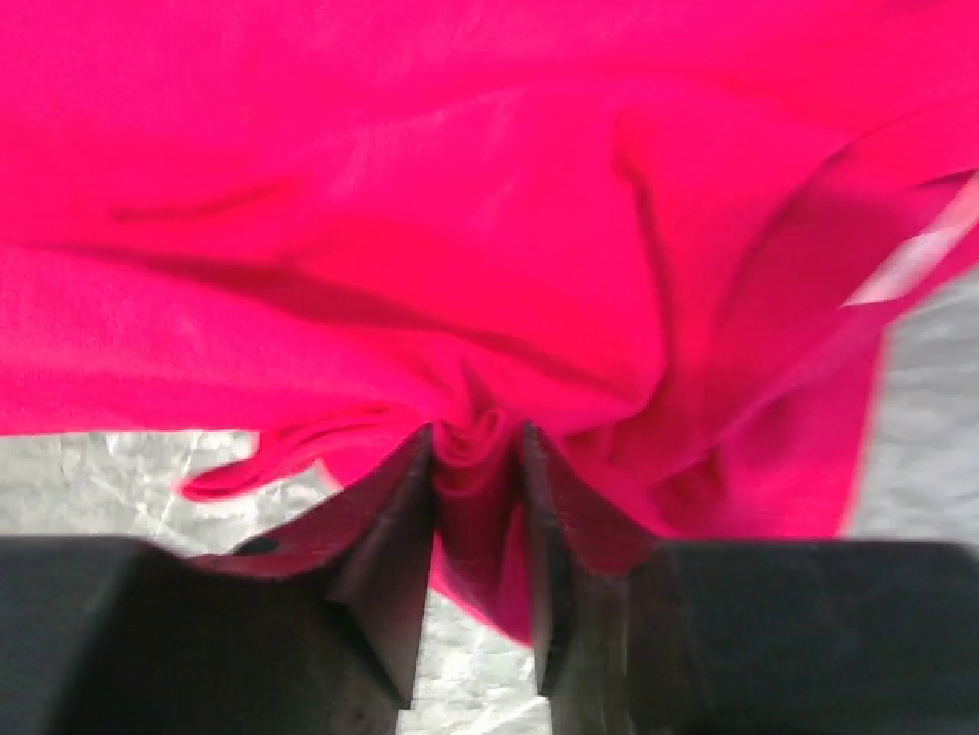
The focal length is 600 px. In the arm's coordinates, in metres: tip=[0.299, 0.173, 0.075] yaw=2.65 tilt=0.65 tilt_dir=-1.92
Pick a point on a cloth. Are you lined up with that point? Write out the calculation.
Cloth: pixel (321, 225)
Spot straight below the gripper: (480, 439)
Gap right in the image ≈ -0.056 m
Gap up in the image ≈ 0.051 m
Image right, in the arm's axes = (cos(yaw), sin(yaw)) = (cos(2.65), sin(2.65)) = (-0.882, 0.472)
Image up, in the arm's axes = (-sin(yaw), cos(yaw)) = (-0.472, -0.882)
Move = gap right × image right + gap up × image up = -0.056 × (-0.882, 0.472) + 0.051 × (-0.472, -0.882) = (0.025, -0.071) m
New position = tip + move = (0.299, 0.173) + (0.025, -0.071) = (0.324, 0.102) m
Distance to move = √(0.025² + (-0.071)²) = 0.075 m
Lined up (within 0.02 m)? 0.075 ≥ 0.02, so no
